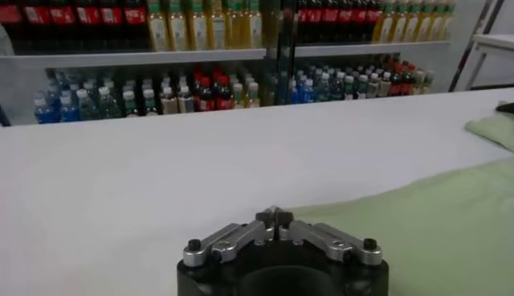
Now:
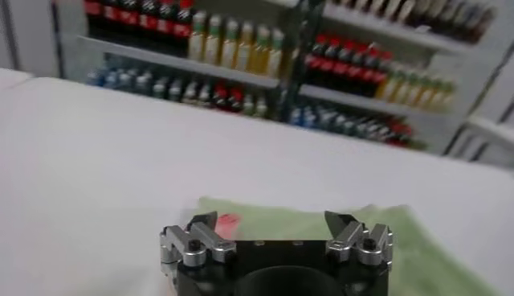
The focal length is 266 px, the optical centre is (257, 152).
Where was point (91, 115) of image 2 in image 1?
[66, 180]
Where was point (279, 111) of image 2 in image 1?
[274, 84]
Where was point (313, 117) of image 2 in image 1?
[310, 81]
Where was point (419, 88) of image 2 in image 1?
[417, 17]
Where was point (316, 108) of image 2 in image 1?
[312, 69]
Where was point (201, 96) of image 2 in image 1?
[182, 92]
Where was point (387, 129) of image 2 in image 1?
[390, 71]
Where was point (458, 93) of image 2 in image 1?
[457, 11]
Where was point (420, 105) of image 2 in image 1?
[420, 37]
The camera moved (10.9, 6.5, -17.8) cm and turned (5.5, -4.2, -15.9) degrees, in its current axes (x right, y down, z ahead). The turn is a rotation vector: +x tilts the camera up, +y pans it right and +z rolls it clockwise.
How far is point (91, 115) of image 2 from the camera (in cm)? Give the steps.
In image 1: (66, 180)
Lens distortion: small
With the camera's turn undone = (66, 180) rotated by (-5.5, 4.2, 15.9) degrees = (89, 155)
Disparity in y = 155 − 115 = 40 px
Pixels from centre = 155 − 152 = 3 px
Depth = (focal length × move down − pixels from centre × move ahead) ÷ disparity = (266 × 6.5 − 3 × (-17.8)) ÷ 40 = (1729 − (-53.4)) ÷ 40 = 1782.4 ÷ 40 = 44.6 cm
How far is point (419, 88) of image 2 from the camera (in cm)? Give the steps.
In image 1: (417, 17)
Lens distortion: small
With the camera's turn undone = (417, 17) rotated by (-5.5, 4.2, 15.9) degrees = (467, 93)
Disparity in x = 467 − 419 = 48 px
Pixels from centre = 467 − 257 = 210 px
Depth = (focal length × move right − pixels from centre × move ahead) ÷ disparity = (266 × 10.9 − 210 × (-17.8)) ÷ 48 = (2899.4 − (-3738)) ÷ 48 = 6637.4 ÷ 48 = 138.3 cm
